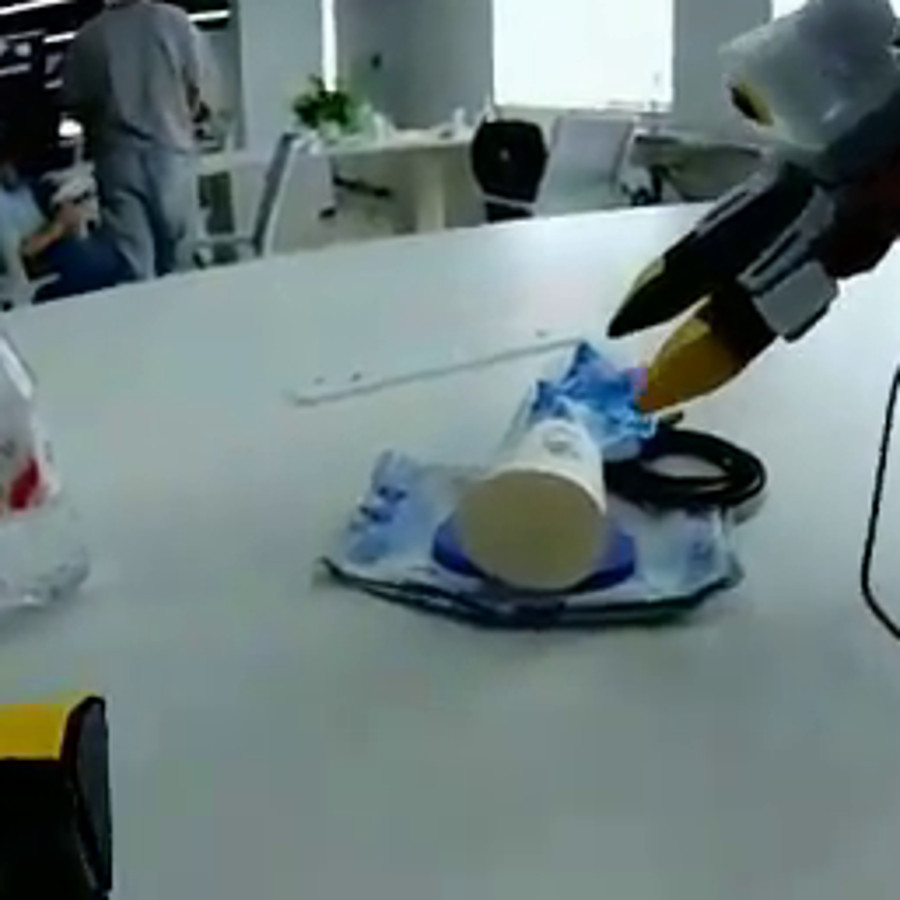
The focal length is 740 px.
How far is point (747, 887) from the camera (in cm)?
20.8
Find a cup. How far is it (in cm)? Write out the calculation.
Location: (541, 499)
Edge pixels: (457, 502), (604, 502)
Span in the image = 604 - 457 = 147 px
Real span ≈ 7.0 cm
Distance from the camera = focal length · real span / span in the image = 740 · 7.0 / 147 = 35.2 cm
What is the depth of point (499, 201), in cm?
276.9
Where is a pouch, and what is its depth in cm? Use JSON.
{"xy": [442, 551], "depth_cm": 39.3}
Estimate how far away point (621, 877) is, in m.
0.22
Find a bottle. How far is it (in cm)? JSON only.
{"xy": [19, 460], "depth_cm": 31.9}
